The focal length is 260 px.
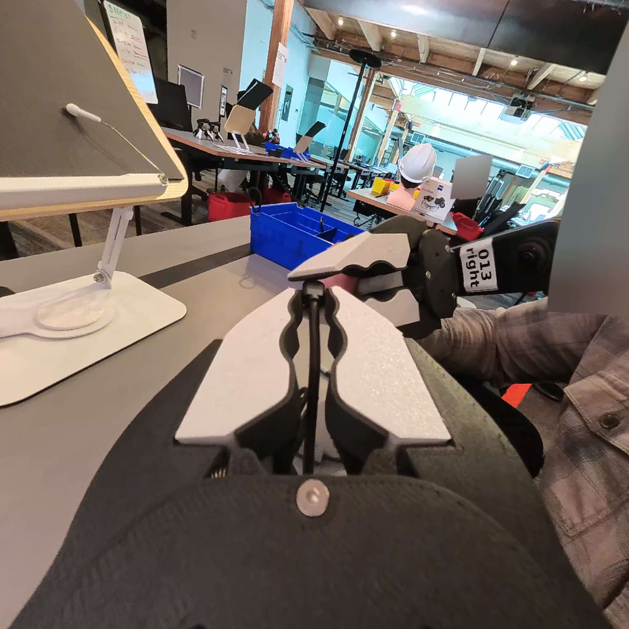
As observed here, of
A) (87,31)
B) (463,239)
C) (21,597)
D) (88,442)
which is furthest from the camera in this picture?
(463,239)

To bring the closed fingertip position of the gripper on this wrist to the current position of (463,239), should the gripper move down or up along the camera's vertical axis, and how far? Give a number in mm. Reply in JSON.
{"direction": "up", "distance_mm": 625}

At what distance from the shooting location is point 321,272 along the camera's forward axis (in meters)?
0.148

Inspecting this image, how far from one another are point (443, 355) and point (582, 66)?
179.93 inches

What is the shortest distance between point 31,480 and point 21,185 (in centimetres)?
22.2

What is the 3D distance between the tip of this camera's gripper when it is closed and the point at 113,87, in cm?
39.4

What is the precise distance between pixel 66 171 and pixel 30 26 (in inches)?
6.35

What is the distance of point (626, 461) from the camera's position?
20.1cm

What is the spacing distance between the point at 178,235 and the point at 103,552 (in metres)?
0.674

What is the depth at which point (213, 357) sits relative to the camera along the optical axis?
8.5cm

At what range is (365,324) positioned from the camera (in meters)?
0.100

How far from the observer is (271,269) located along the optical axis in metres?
0.596

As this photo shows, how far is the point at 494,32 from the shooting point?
297.4 centimetres

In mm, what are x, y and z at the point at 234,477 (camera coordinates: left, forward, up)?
(16, 52, -32)

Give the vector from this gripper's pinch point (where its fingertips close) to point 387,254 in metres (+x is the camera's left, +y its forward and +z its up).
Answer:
(-0.050, 0.038, 0.030)

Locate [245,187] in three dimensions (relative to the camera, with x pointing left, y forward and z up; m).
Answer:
(0.978, 3.742, 1.795)

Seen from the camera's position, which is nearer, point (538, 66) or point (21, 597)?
point (21, 597)

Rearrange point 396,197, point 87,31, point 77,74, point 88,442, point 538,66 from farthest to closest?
point 538,66, point 396,197, point 87,31, point 77,74, point 88,442

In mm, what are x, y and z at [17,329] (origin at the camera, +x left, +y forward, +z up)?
(327, 291, -16)

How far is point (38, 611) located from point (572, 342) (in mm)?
443

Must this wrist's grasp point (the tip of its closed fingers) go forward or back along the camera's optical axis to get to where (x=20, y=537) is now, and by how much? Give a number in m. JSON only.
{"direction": "forward", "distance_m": 0.033}

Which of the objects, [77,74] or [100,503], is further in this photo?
[77,74]

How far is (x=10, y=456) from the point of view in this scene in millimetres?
208

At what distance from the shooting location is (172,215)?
2.556 m

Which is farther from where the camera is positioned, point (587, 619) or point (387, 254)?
point (387, 254)

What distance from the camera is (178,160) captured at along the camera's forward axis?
36.8cm

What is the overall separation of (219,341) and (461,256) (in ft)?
0.695
